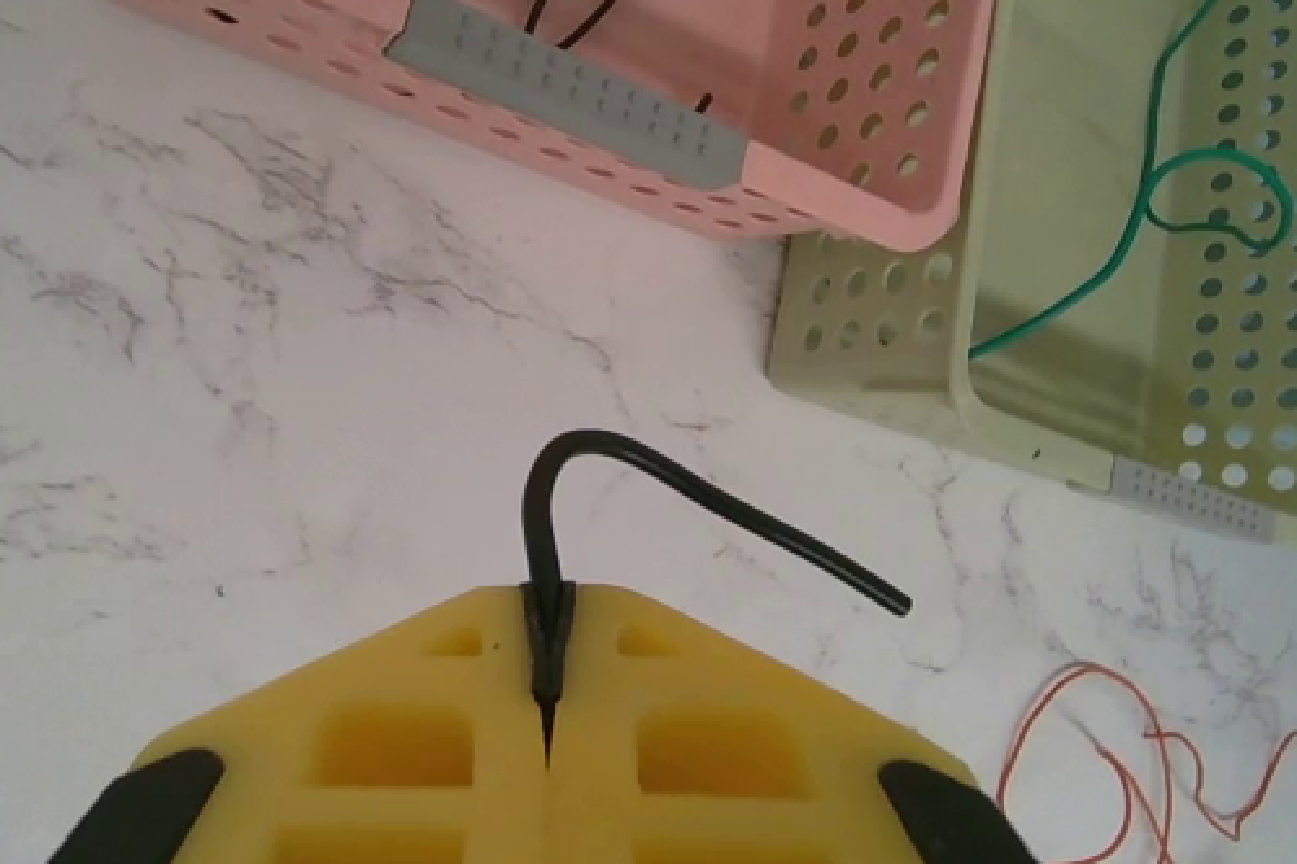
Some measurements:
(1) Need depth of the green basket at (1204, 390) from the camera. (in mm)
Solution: 391 millimetres.
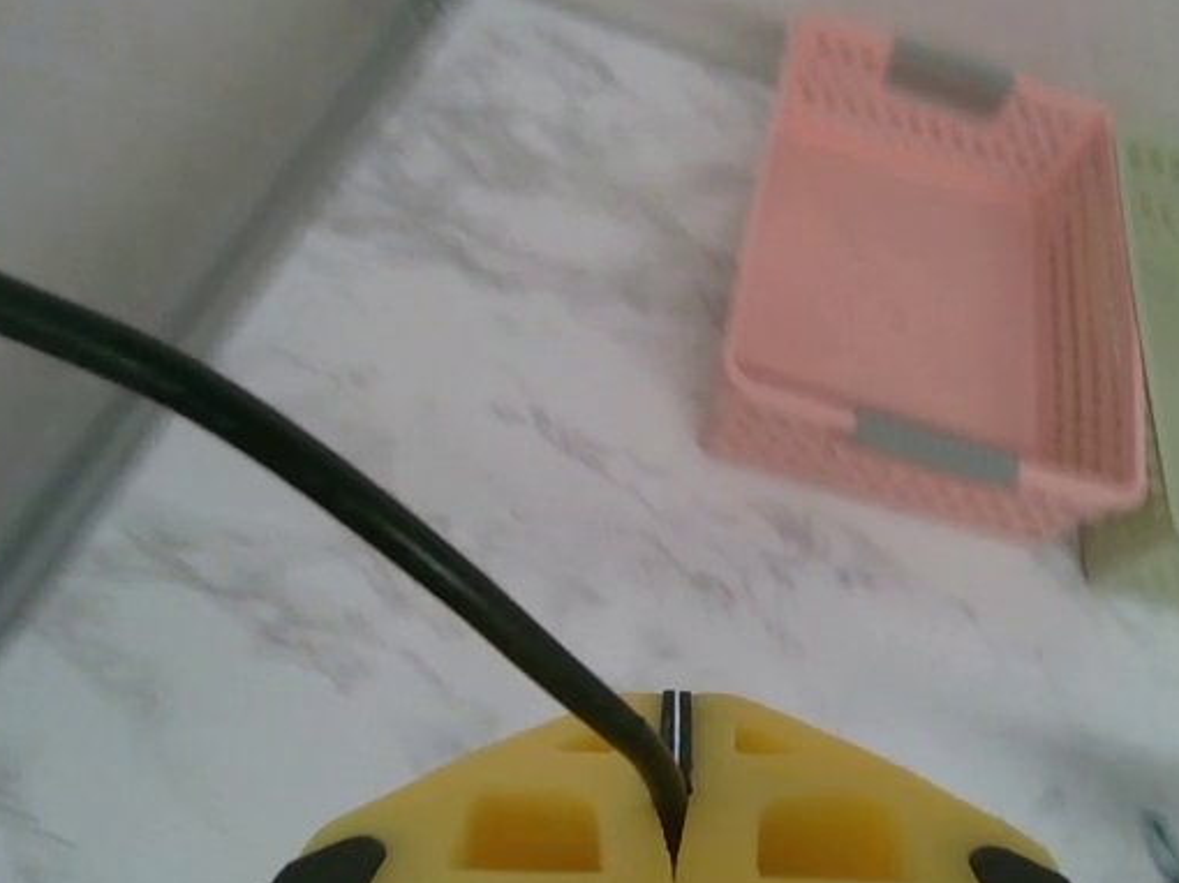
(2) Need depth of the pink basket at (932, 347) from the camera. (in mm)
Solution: 541 millimetres.
